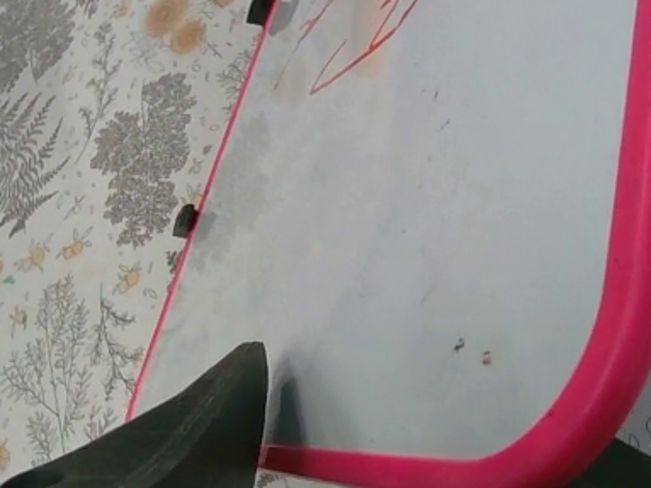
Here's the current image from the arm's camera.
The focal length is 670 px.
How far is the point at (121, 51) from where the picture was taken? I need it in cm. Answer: 51.5 centimetres.
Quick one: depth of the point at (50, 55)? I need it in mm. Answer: 562 millimetres.
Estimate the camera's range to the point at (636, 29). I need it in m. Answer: 0.089 metres.
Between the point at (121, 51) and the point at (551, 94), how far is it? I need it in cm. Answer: 46.8 centimetres.
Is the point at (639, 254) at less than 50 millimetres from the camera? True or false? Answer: False.
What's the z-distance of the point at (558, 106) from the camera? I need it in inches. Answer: 3.9 inches.
